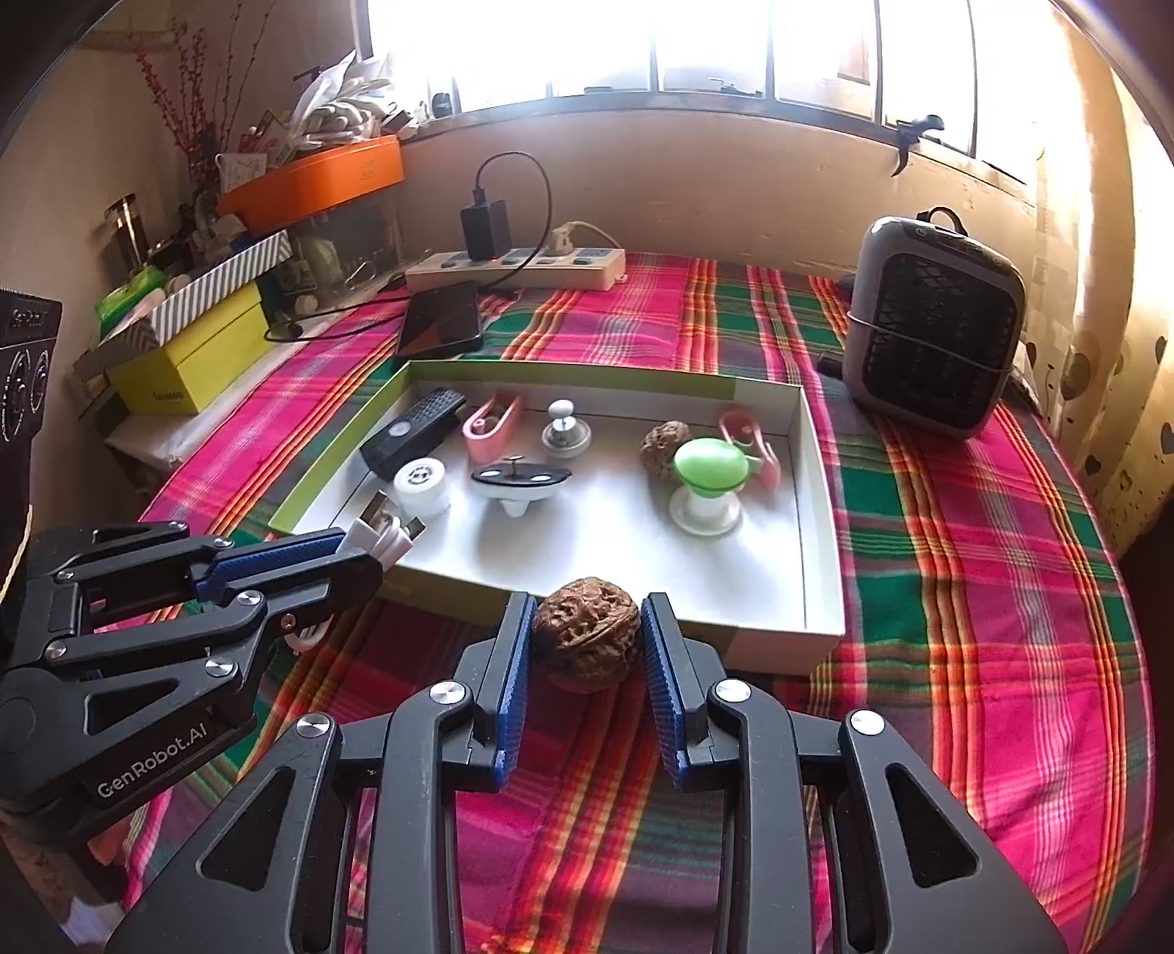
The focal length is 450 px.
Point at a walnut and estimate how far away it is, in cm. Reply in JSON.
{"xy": [588, 624], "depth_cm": 10.4}
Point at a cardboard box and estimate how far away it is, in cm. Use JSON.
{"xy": [213, 352], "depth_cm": 35.2}
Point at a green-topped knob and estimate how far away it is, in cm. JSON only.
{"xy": [706, 465], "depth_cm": 18.8}
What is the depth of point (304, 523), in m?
0.198
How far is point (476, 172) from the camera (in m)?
0.503
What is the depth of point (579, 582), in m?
0.114
